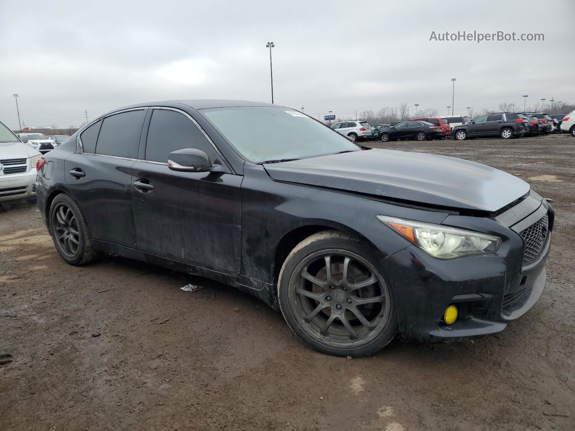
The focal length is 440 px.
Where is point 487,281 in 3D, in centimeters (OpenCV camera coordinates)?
(104, 34, 229)

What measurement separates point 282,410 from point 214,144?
187cm

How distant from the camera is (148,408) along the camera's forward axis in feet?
7.38

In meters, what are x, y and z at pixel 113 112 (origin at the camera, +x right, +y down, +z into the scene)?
(-1.66, -0.99, 4.21)

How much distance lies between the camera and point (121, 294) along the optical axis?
3.75 metres

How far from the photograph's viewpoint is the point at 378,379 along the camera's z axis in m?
2.42

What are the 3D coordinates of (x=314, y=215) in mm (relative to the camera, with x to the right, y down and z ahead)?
(161, -1, 2617)

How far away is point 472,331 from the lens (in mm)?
2332

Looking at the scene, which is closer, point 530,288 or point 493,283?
point 493,283

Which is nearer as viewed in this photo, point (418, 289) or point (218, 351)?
point (418, 289)

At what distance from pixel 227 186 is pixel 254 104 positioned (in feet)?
4.11

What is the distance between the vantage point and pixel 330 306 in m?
2.65

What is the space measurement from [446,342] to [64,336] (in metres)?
2.49

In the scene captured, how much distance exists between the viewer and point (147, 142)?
3.71 meters

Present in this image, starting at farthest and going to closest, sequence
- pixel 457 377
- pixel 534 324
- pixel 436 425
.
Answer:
pixel 534 324, pixel 457 377, pixel 436 425

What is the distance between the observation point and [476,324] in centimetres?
235

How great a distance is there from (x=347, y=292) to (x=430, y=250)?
0.55m

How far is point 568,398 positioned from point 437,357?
0.67 meters

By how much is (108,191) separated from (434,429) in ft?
10.3

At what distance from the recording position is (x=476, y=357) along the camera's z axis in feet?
8.55

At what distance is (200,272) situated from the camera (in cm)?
331

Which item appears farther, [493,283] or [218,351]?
[218,351]

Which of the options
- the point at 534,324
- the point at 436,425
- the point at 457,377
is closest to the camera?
the point at 436,425
